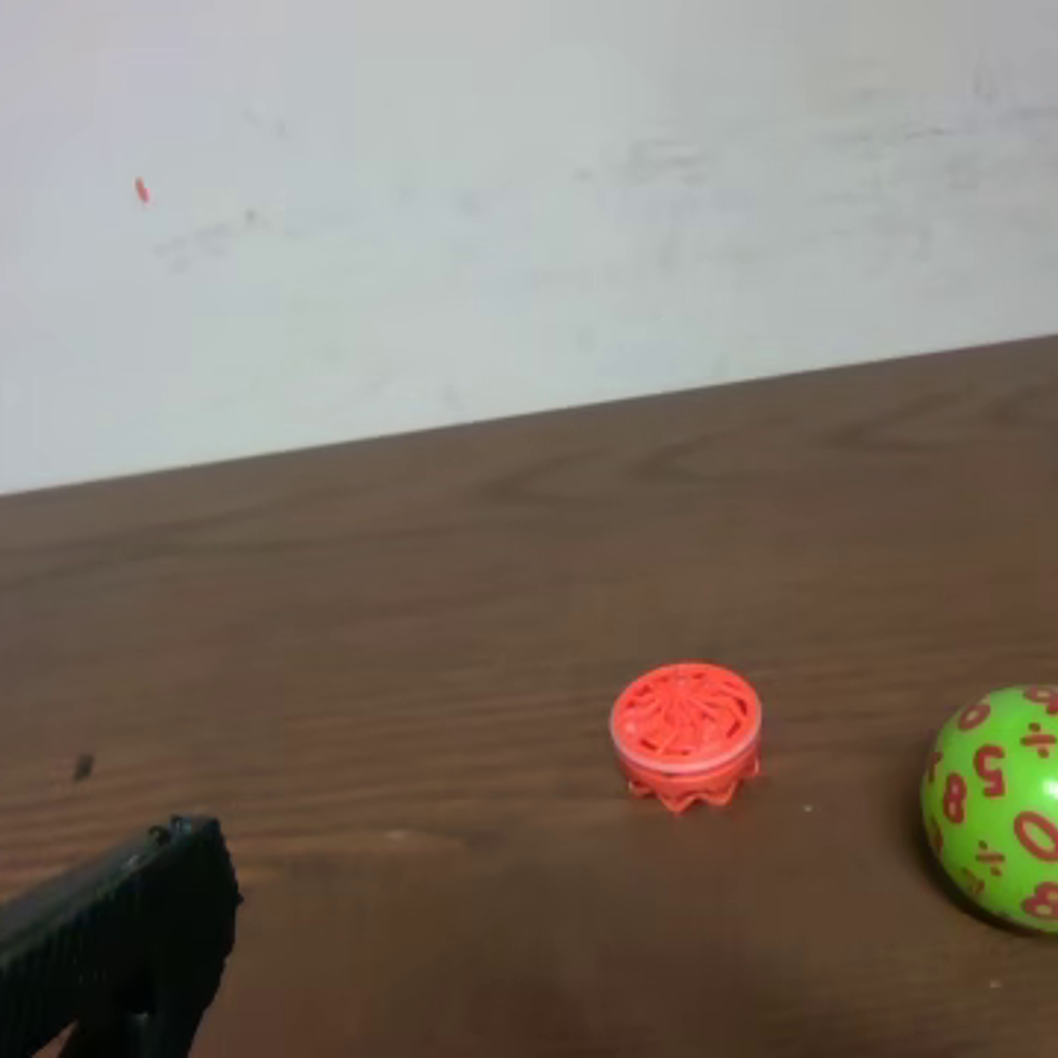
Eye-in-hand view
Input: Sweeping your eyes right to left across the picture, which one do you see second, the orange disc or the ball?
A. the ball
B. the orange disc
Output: B
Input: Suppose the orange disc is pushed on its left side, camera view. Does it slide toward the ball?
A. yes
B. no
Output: A
